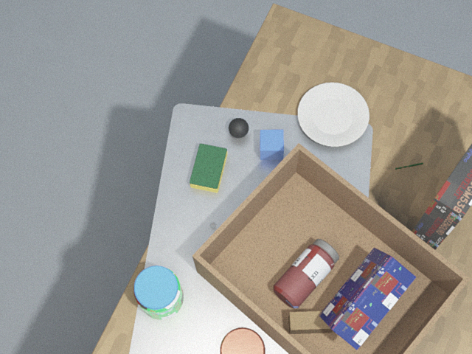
**Question:** What's the distance to the plate located at 333,114 from the camera position? In metres, please.
**Answer:** 1.54 metres

**Question:** What's the as-the-crow-flies distance from the sponge located at 208,167 to the plate located at 333,114? In metres, please.
**Answer:** 0.30 metres

**Question:** depth of the box located at 307,323
In metres, please.
**Answer:** 1.34 metres

